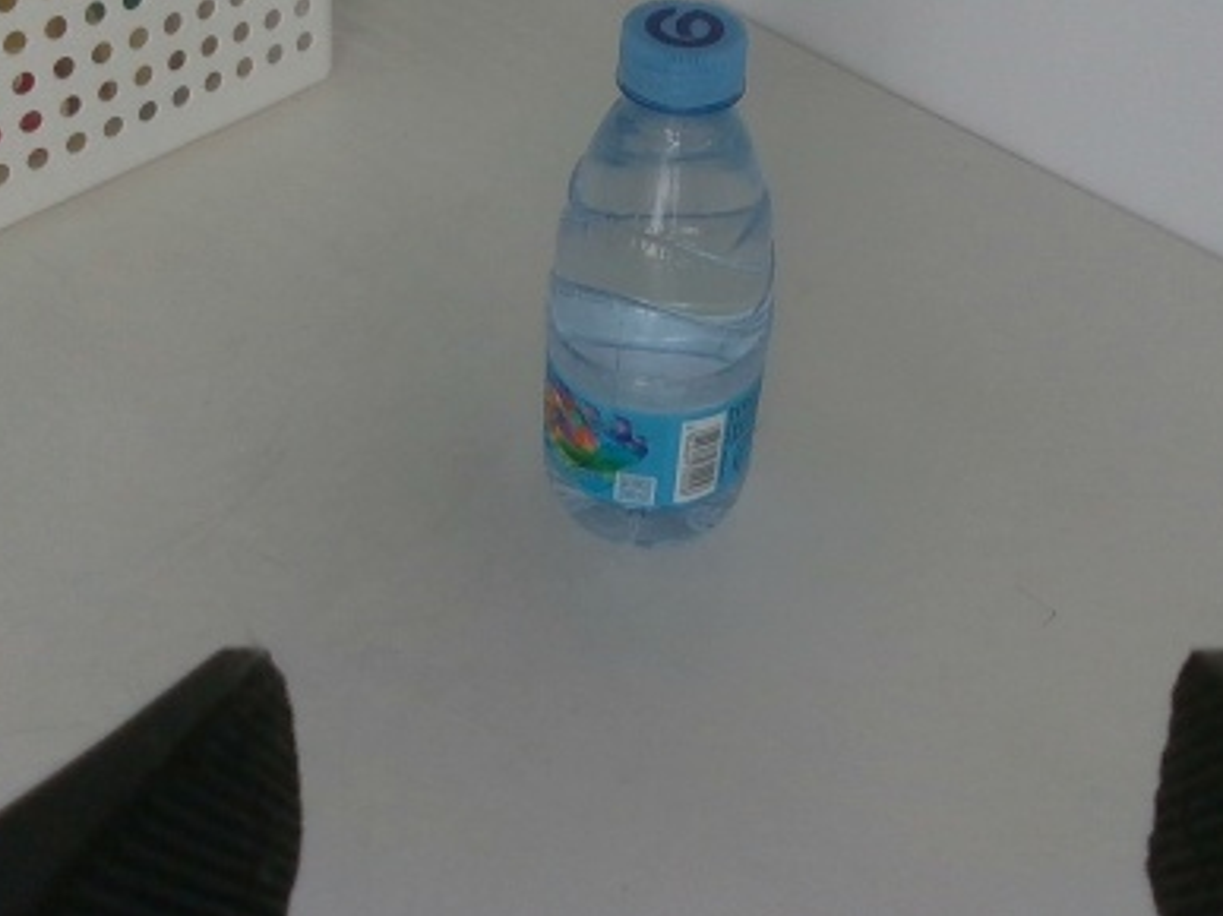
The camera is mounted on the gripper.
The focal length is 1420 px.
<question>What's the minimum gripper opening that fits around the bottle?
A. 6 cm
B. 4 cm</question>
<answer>A</answer>
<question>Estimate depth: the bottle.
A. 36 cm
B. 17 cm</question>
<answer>A</answer>
